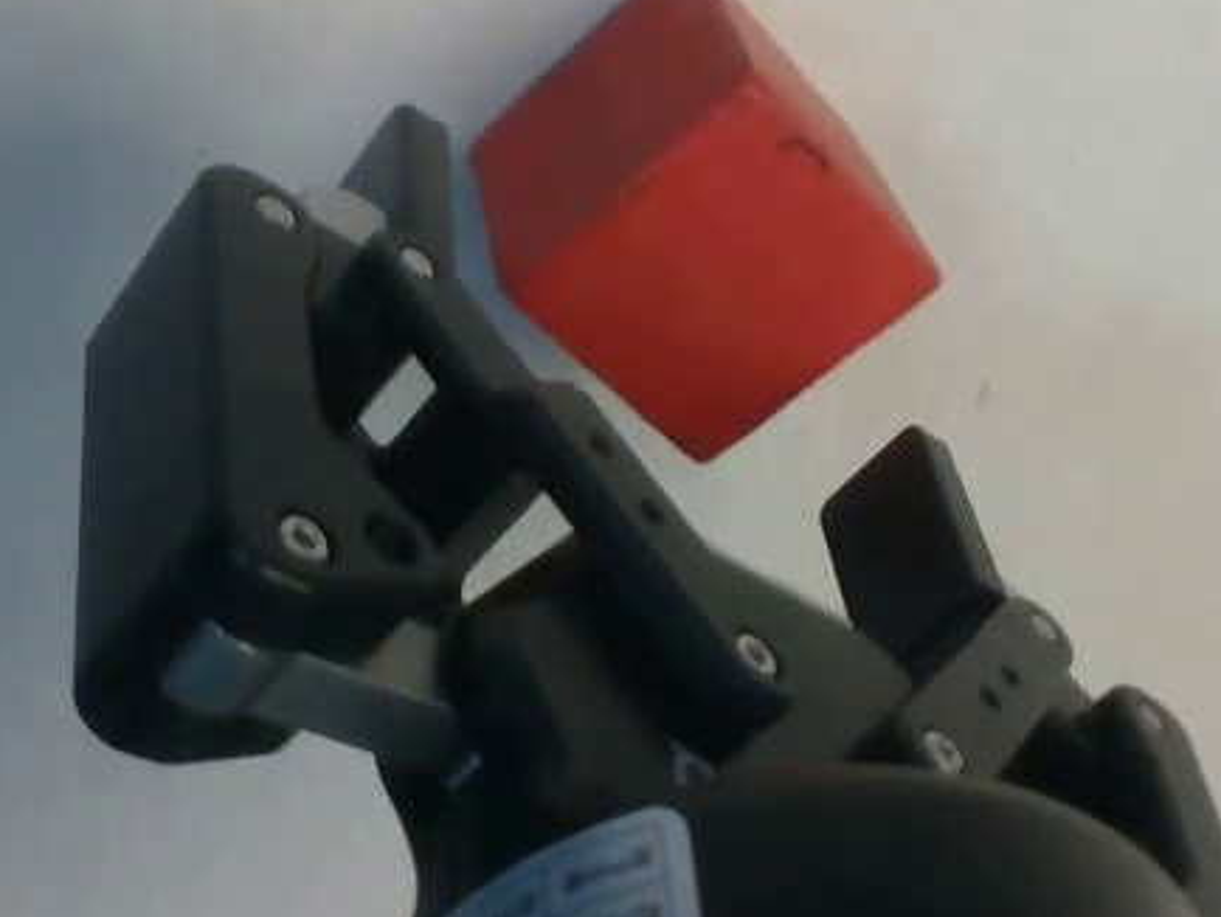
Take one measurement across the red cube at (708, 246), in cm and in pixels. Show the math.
True size: about 6.7 cm
Edge pixels: (554, 68), (821, 376)
Apparent size = sqrt((821 - 554)^2 + (376 - 68)^2) = 408 px
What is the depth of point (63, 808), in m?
0.385
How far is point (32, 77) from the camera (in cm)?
27.9
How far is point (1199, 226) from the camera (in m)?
0.317
